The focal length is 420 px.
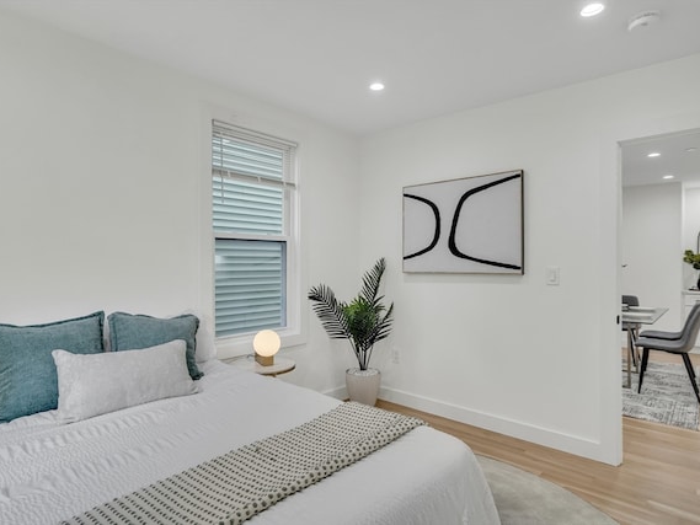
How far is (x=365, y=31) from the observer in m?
2.18

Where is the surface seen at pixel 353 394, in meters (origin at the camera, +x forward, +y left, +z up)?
(3.53, -0.03, -1.11)

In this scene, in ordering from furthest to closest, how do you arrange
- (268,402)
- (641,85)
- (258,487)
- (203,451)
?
(641,85), (268,402), (203,451), (258,487)

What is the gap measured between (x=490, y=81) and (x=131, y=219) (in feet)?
8.02

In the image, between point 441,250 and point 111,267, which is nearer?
point 111,267

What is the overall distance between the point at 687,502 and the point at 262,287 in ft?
9.47

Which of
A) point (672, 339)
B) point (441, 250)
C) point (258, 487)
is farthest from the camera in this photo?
point (672, 339)

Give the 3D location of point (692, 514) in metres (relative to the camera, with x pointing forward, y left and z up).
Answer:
(2.16, -1.72, -1.27)

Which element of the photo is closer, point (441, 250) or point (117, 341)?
point (117, 341)

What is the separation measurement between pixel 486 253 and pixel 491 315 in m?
0.47

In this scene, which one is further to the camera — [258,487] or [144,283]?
[144,283]

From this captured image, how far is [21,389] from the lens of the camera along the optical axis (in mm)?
1650

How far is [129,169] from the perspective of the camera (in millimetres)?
2404

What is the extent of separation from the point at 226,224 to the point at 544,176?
2289 millimetres

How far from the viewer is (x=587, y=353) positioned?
2.82 metres

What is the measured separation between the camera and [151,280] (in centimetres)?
249

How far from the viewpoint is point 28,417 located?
162cm

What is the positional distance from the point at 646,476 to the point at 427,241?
2.08 meters

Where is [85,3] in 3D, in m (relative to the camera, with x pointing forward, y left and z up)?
(1.92, 1.25, 1.22)

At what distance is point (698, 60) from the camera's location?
8.06 ft

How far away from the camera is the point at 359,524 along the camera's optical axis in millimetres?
1070

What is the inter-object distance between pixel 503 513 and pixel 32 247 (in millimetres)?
2707

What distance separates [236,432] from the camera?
155cm
